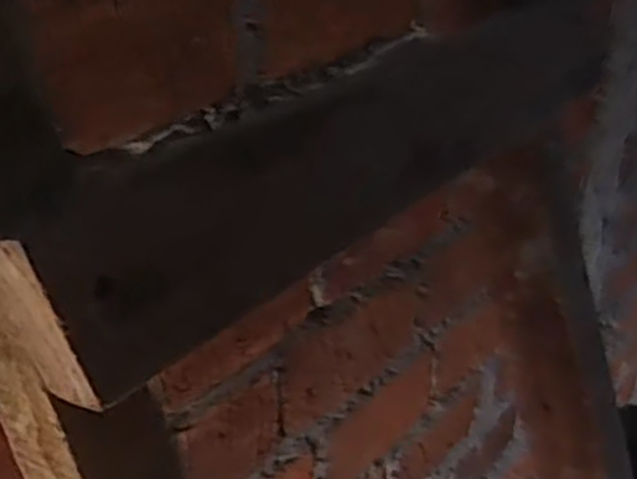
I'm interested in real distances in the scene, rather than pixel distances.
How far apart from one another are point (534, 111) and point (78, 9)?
27.4cm

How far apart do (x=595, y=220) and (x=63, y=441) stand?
114.7 cm

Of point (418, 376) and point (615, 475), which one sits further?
point (418, 376)

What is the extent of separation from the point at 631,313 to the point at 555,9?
3.819 ft

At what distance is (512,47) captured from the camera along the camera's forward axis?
49.5 cm

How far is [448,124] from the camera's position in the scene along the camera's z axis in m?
0.415

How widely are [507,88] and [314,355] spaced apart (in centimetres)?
39.6

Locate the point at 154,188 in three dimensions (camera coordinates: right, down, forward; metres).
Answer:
(-0.062, -0.019, 0.302)

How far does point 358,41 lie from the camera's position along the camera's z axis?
678 mm

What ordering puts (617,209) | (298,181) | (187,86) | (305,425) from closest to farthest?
1. (298,181)
2. (187,86)
3. (305,425)
4. (617,209)

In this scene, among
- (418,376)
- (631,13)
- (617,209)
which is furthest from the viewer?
(617,209)

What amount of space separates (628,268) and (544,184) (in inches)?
39.80

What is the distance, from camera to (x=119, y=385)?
10.99 inches

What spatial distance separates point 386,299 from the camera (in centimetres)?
84.7

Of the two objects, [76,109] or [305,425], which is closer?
[76,109]

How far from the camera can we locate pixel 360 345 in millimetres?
841

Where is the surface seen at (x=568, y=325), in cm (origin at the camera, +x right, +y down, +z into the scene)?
(18.5, 6.4, 59.6)

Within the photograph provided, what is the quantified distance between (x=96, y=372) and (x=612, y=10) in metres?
1.030

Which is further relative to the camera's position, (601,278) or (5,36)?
(601,278)

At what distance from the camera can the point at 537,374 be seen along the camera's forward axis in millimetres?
615

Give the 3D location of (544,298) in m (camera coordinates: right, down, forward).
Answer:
(0.165, 0.043, 0.584)

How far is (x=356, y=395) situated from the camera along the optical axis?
857mm

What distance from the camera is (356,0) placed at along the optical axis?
65.7cm
